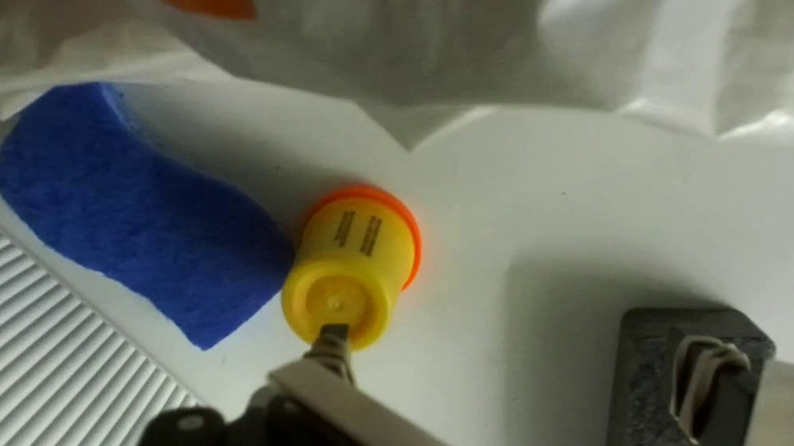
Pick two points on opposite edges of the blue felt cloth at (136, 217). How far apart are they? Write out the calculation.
Real size ≈ 5.5 cm
Edge pixels: (95, 270), (179, 165)
Size in the image = sqrt((179 - 95)^2 + (270 - 165)^2) = 134 px
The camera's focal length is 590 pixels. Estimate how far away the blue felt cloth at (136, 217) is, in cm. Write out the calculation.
Depth = focal length * real size / size in the image = 590 * 5.5 / 134 = 24.2 cm
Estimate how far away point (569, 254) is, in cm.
23.6
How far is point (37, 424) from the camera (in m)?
0.219
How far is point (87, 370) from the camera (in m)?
0.249
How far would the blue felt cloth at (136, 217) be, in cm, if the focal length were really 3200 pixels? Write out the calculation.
Depth = focal length * real size / size in the image = 3200 * 5.5 / 134 = 131.3 cm
